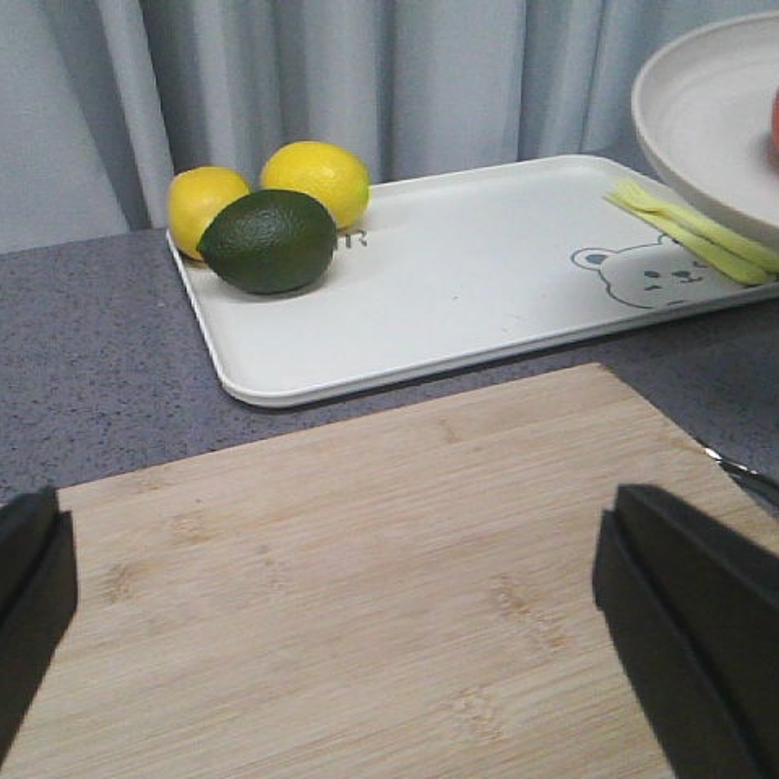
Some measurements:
In the gripper's camera frame: up or down to point at the wooden cutting board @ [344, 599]? -> Shift down.
Exercise: find the lateral displacement from the fingertips to the wooden cutting board. (Unit: mm) -> Roughly 6 mm right.
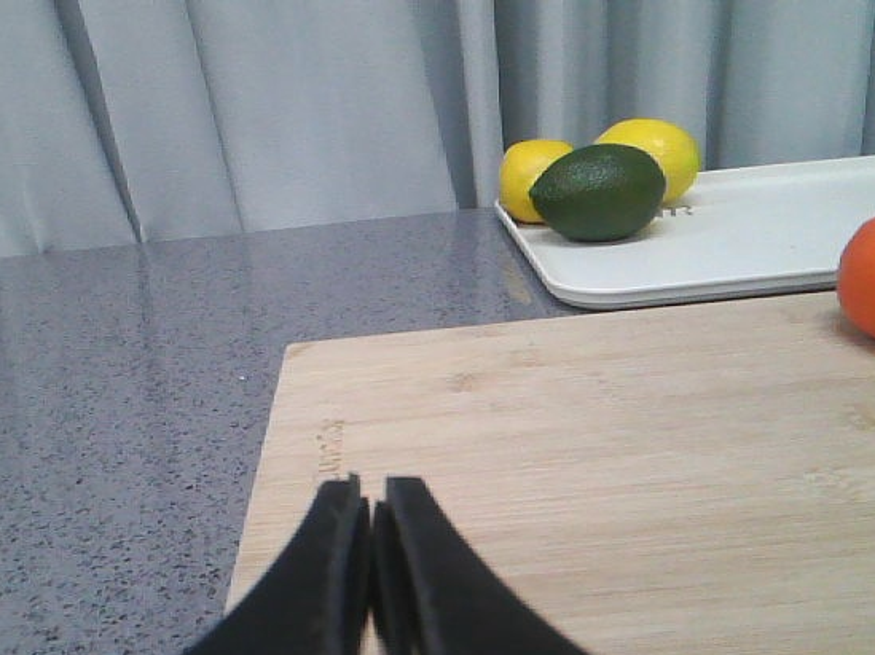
Exercise: find the lateral displacement from the fingertips to the wooden cutting board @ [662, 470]. (Unit: mm) -> Roughly 94 mm right.
